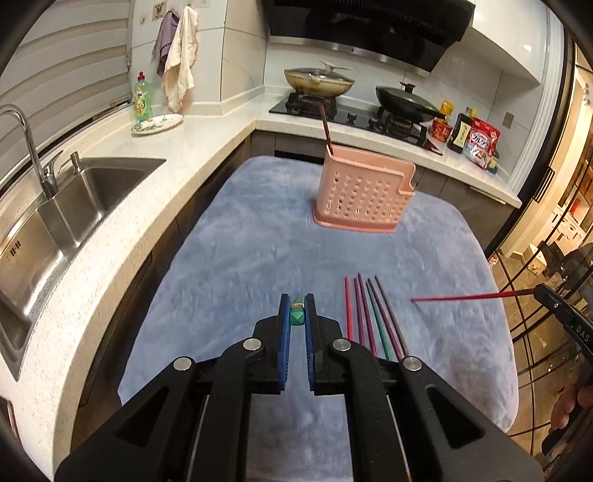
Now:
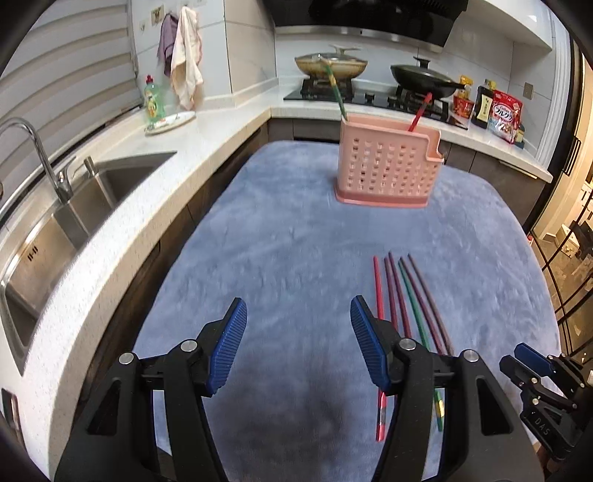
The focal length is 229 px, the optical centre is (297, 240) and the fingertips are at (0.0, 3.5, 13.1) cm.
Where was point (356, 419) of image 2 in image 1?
[331, 412]
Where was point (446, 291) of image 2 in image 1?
[407, 308]
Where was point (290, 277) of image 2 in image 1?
[273, 292]
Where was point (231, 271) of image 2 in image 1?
[220, 284]
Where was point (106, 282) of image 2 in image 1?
[105, 291]
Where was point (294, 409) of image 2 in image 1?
[281, 404]
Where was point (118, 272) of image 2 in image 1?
[116, 281]
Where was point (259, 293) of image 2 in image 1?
[247, 305]
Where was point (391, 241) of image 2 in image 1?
[361, 263]
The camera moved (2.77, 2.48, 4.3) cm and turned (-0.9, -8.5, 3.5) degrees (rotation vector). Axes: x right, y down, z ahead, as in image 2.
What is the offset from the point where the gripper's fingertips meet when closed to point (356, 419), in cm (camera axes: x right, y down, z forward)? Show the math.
Same point in image 1: (331, 412)
Lens distortion: too large to triangulate
Depth ≈ 17.1 cm
Right of the camera ≈ 5.9 cm
Down from the camera ≈ 17.9 cm
From the fingertips = (right, down, depth) - fingertips = (5.9, 17.9, 17.1) - (0.0, 3.5, 13.1) = (5.9, 14.4, 4.0) cm
Between the fingers? no
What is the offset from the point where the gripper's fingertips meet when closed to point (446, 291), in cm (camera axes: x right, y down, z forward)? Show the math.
Same point in image 1: (407, 308)
Lens distortion: significant, but it mostly cancels in the depth
Corrected for the turn = (407, 308) rotated by (0.9, 8.5, -3.5) degrees = (456, 302)
Parallax in y = 302 - 291 = 11 px
Pixels from centre = 302 - 240 = 62 px
Depth = (focal length * move down - pixels from centre * move ahead) / parallax = (229 * 2.48 - 62 * 4.3) / 11 = (567.92 - 266.6) / 11 = 301.32 / 11 = 27.4 cm
Right of the camera ≈ 21.7 cm
Down from the camera ≈ 7.3 cm
From the fingertips = (right, down, depth) - fingertips = (21.7, 7.3, 27.4) - (0.0, 3.5, 13.1) = (21.7, 3.8, 14.3) cm
Between the fingers? no
